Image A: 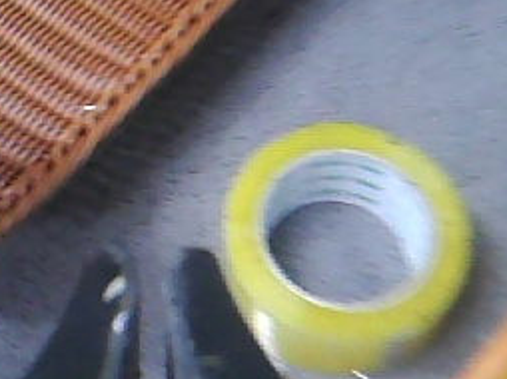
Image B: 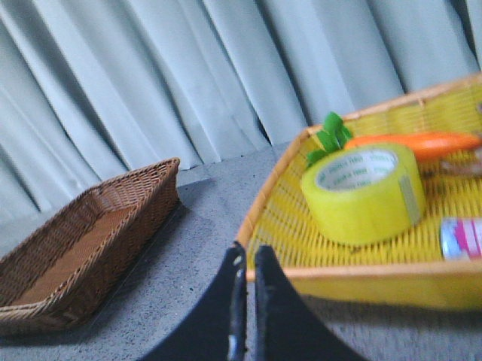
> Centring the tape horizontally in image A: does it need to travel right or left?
Left.
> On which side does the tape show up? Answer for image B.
Right.
